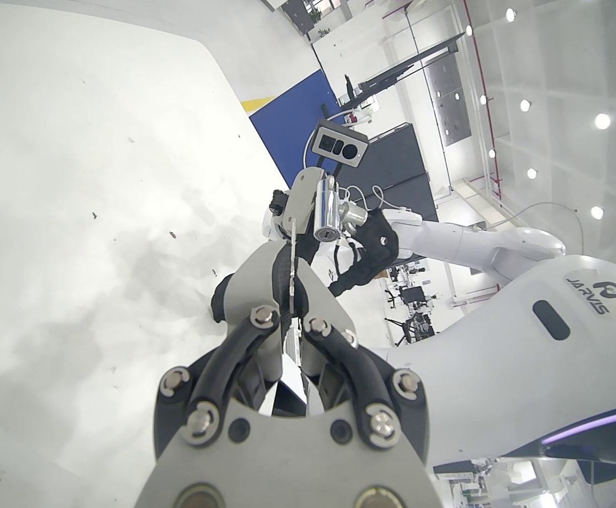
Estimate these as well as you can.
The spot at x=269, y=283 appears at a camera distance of 0.11 metres.
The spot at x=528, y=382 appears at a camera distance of 0.32 metres.
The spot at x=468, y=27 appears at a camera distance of 4.80 metres.
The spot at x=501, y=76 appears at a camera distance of 4.66 metres.
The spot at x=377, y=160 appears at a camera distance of 3.69 metres.
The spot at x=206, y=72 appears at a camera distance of 0.55 metres.
